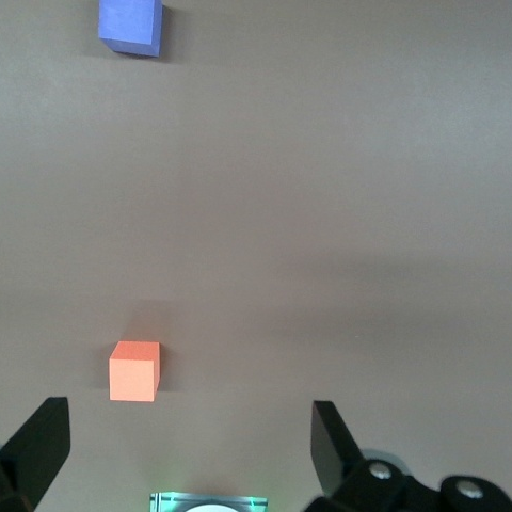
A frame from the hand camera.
- When a scanner sweeps this picture from top to bottom, does it reach the purple block at column 129, row 25 earlier than the orange block at column 133, row 371?
A. no B. yes
- B
- With y pointing up, when moving the mouse from the orange block at column 133, row 371 to the purple block at column 129, row 25, is the vertical offset positive or negative?
A. positive B. negative
- A
